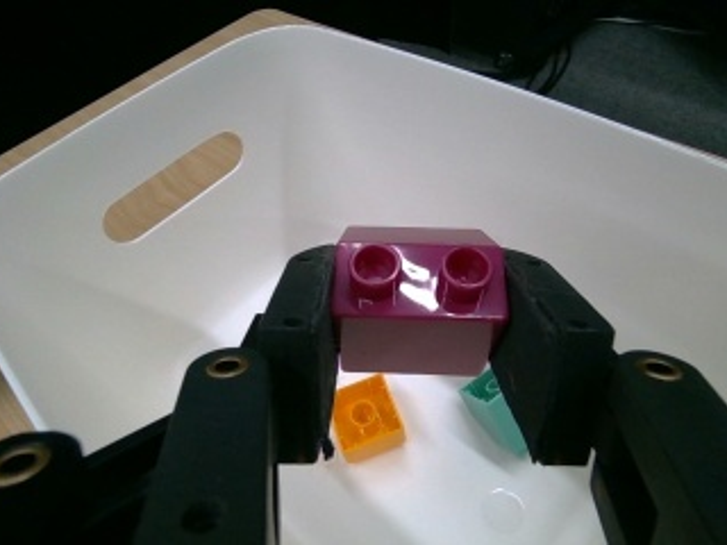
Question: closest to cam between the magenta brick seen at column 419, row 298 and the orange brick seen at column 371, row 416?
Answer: magenta brick

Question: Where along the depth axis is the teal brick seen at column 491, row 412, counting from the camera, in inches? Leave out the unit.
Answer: 8.9

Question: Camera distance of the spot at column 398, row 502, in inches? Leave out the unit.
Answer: 9.3

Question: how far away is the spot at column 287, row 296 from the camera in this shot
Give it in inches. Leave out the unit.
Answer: 3.4

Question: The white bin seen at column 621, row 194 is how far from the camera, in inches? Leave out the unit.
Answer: 6.9

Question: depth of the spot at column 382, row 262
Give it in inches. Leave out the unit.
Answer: 3.9

